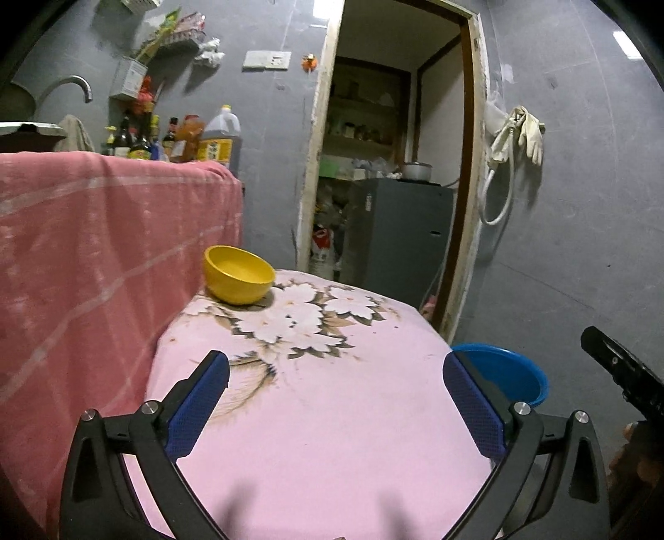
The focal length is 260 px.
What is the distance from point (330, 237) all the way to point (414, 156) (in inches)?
40.08

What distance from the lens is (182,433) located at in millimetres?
63

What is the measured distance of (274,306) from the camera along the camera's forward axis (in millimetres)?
470

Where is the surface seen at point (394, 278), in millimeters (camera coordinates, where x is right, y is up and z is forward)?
(349, 7, 1422)

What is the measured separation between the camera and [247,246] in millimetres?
885

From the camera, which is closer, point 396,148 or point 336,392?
point 336,392

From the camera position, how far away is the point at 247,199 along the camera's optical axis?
83.5 cm

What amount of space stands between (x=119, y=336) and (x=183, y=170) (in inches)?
10.76

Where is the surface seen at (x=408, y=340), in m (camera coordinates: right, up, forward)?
(0.132, -0.106, 0.430)

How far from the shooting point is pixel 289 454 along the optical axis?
19.0 centimetres

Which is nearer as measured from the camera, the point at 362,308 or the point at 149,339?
the point at 149,339

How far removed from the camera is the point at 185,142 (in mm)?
608

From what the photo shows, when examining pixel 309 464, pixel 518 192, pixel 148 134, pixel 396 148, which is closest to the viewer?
pixel 309 464

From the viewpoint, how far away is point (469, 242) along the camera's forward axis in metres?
1.018

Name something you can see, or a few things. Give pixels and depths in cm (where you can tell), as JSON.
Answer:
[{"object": "pink flowered cloth", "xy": [332, 416], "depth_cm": 24.5}, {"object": "blue bucket", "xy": [504, 372], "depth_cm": 52.9}, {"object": "yellow bowl", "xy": [238, 274]}, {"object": "open doorway", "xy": [394, 166], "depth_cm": 207.7}]

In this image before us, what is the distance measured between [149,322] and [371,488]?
0.333 m

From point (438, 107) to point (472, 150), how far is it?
87.6 centimetres

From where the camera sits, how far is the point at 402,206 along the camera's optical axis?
1298mm
